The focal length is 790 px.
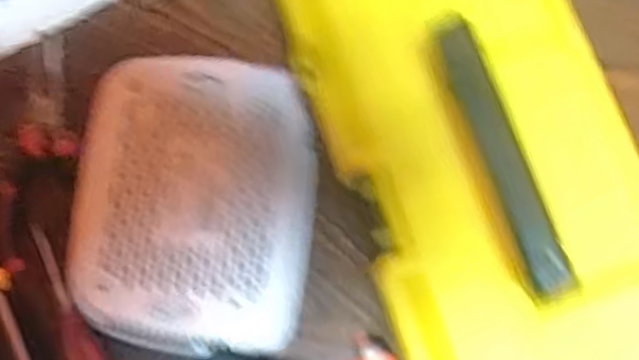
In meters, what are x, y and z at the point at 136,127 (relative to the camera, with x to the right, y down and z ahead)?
(-0.106, -0.030, 0.456)

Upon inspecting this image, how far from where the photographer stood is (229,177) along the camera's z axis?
0.456m

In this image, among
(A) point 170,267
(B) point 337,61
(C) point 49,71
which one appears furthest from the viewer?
(C) point 49,71

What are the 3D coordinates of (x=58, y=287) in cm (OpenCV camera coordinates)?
(-15.6, 6.4, 47.1)

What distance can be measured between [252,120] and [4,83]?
169 millimetres

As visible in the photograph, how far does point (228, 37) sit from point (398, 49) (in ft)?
0.517

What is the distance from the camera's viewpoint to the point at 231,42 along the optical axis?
1.684 ft

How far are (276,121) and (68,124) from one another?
133mm

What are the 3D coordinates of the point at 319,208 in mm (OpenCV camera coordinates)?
(0, 17, 481)

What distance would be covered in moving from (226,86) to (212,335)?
0.145 metres

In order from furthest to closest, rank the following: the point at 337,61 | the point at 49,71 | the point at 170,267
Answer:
1. the point at 49,71
2. the point at 170,267
3. the point at 337,61

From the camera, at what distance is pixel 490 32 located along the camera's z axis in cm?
38.2

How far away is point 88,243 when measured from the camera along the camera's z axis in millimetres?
437

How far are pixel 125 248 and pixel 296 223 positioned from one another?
3.83 inches

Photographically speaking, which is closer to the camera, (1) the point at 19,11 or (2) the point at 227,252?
(2) the point at 227,252

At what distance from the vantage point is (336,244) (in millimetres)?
481

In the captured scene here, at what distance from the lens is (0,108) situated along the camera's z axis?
1.639ft

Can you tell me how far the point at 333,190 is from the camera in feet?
1.574

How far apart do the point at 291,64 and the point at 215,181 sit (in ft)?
0.303

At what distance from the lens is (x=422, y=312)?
355 mm

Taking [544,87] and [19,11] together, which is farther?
[19,11]

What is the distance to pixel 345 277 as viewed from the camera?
18.93 inches
